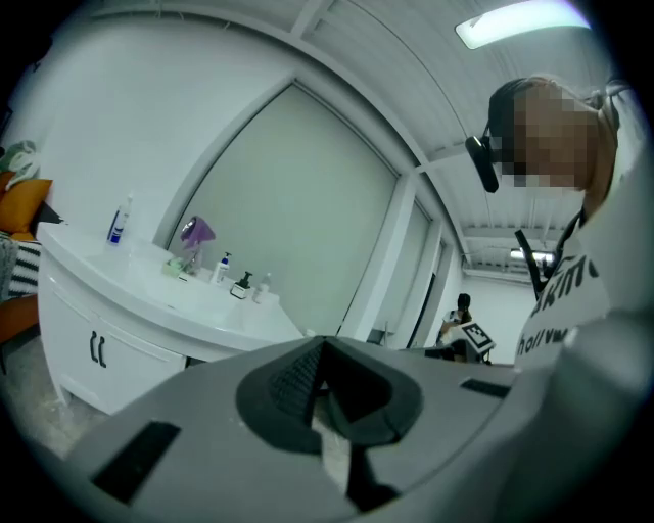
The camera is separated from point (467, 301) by 54.3 inches.
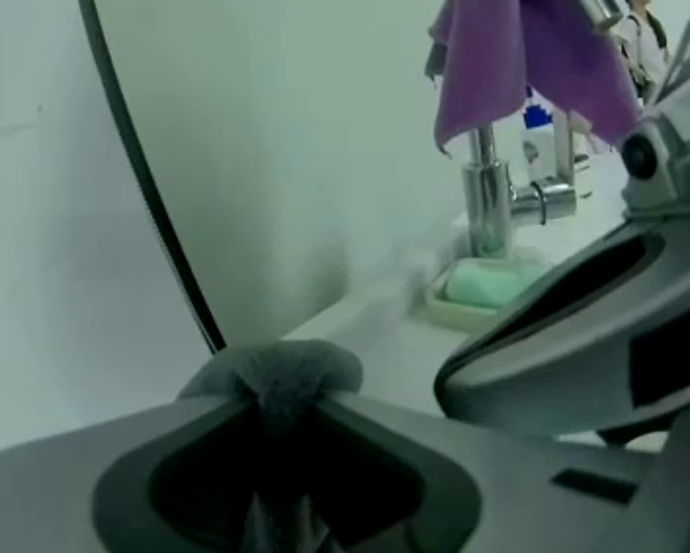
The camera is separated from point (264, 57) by 13.6 inches.
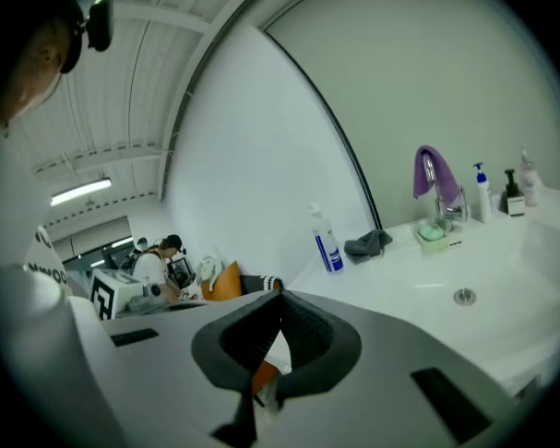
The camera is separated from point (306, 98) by 18.6 inches.
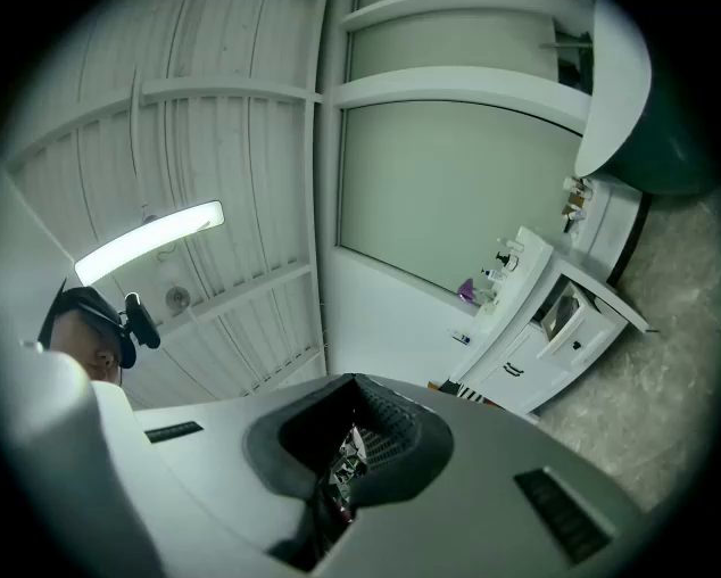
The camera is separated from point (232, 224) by 50.7 inches.
